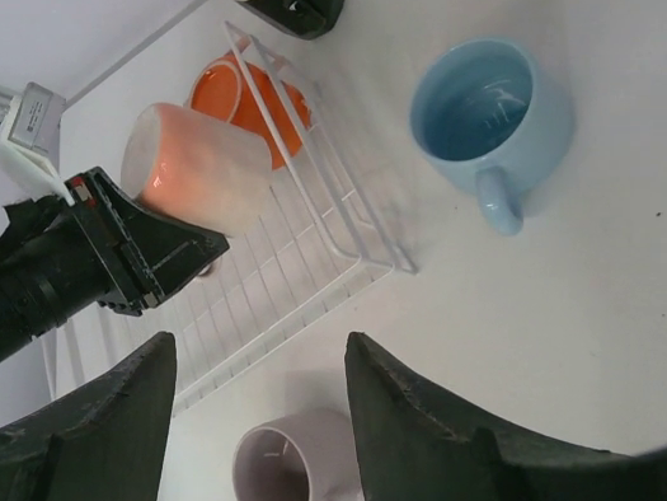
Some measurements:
Q: To back the gripper away from the orange mug at (249, 101) along the image's horizontal axis, should it move left or right?
A: right
Q: left or right: which way must the rack at (290, 260) be moved to line up with the gripper?
A: left
Q: If you start at the orange mug at (249, 101) and move toward the rack at (290, 260) in the picture, do you go down or up?
A: down
